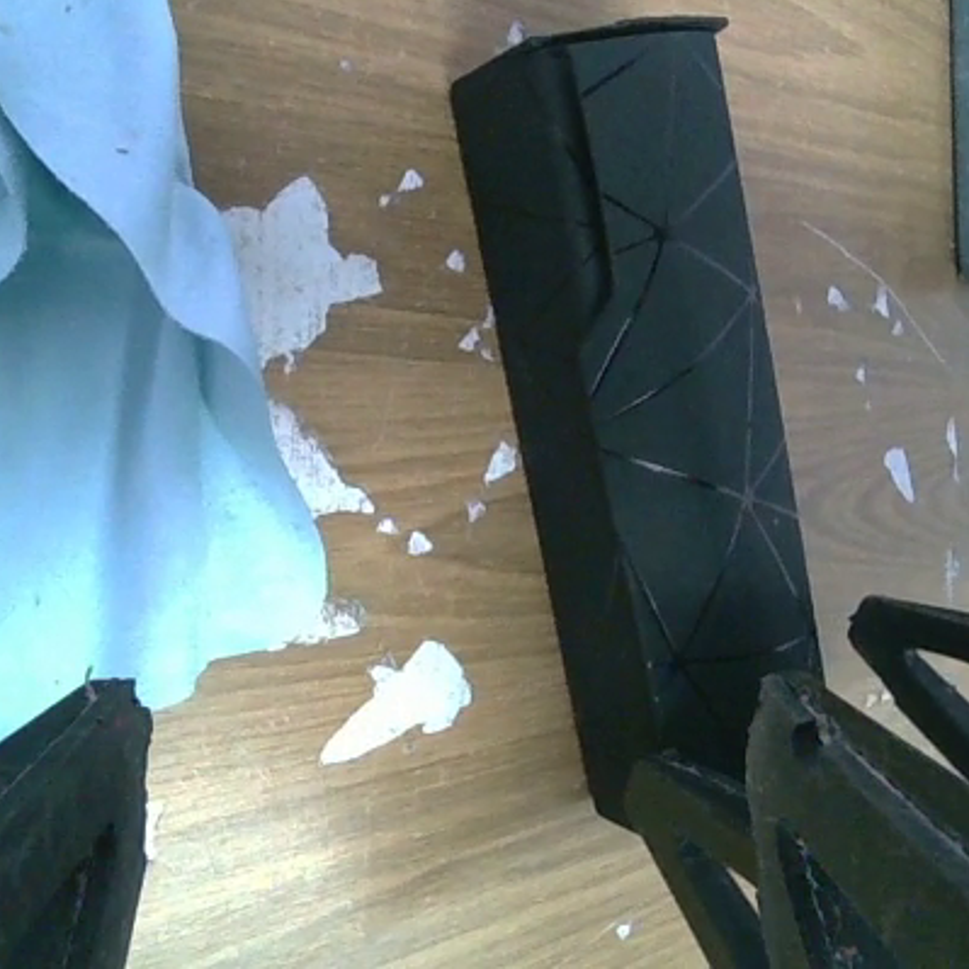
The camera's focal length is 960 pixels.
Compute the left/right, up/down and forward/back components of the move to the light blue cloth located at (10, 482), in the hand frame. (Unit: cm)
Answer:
left 6.2, up 0.3, forward 4.5
